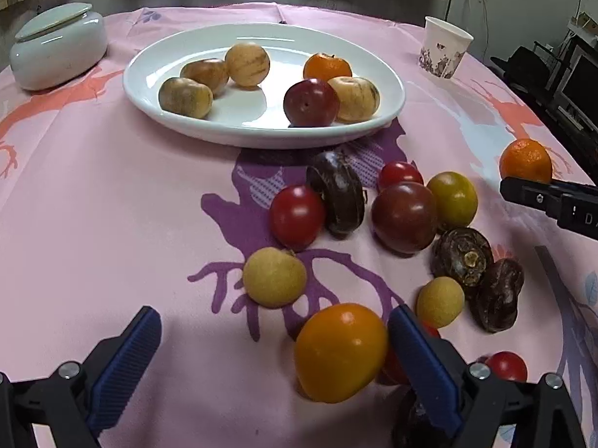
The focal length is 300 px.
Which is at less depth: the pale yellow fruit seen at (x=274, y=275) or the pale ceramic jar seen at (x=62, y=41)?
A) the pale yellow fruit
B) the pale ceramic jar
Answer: A
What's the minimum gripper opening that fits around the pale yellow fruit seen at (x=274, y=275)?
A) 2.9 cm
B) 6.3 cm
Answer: A
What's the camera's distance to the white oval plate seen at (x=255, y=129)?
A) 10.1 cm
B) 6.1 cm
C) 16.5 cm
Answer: C
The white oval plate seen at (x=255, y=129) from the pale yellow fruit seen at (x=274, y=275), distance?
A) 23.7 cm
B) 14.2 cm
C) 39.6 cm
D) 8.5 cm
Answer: D
